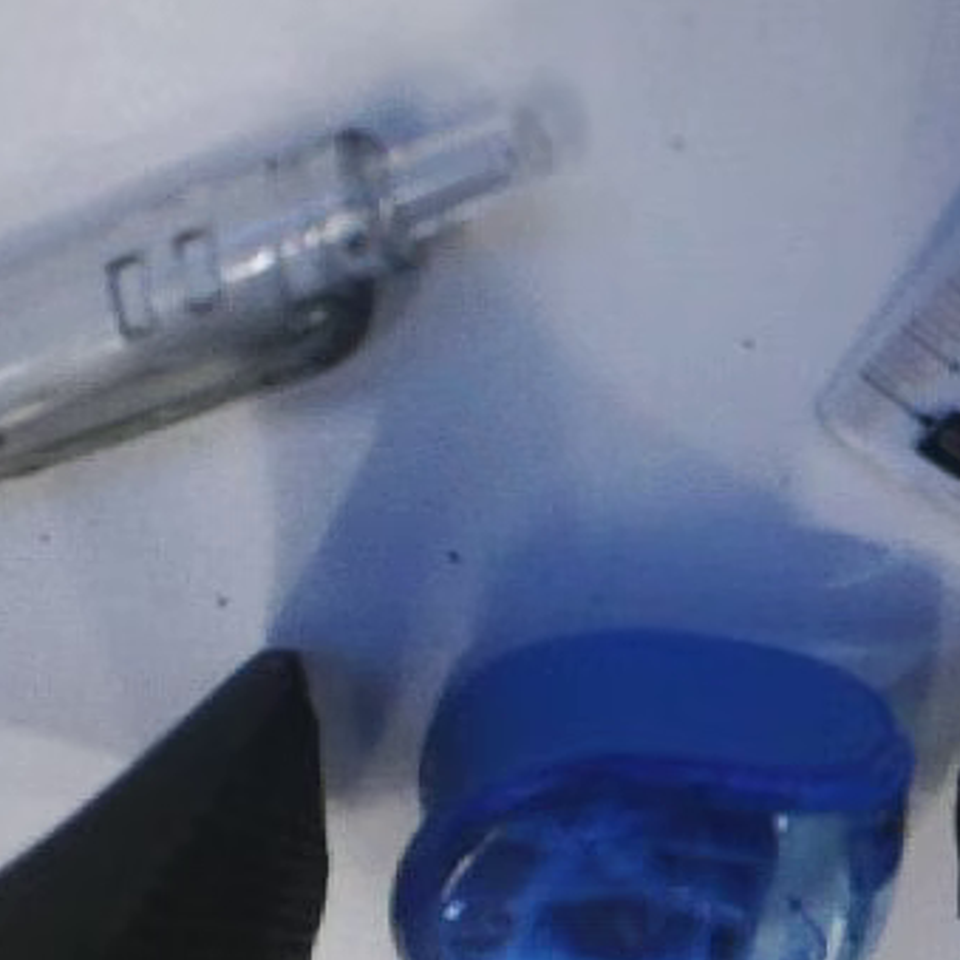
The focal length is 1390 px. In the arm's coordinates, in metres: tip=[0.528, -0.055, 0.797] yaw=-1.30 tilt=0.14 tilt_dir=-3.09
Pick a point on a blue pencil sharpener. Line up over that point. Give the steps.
Blue pencil sharpener: at (647, 879)
Where the gripper would land: (635, 685)
Offset right in the image ≈ 0.001 m
Offset up in the image ≈ -0.002 m
Image right, in the arm's axes = (cos(yaw), sin(yaw)) = (cos(-1.30), sin(-1.30)) = (0.267, -0.964)
Image up, in the arm's axes = (-sin(yaw), cos(yaw)) = (0.964, 0.267)
Move = offset right × image right + offset up × image up = 0.001 × (0.267, -0.964) + (-0.002) × (0.964, 0.267) = (-0.002, -0.001) m
Goal = tip + move = (0.528, -0.055) + (-0.002, -0.001) = (0.526, -0.056) m
Distance to move = √((-0.002)² + (-0.001)²) = 0.002 m
Lined up before moving (within 0.02 m)? 0.002 < 0.02, so yes
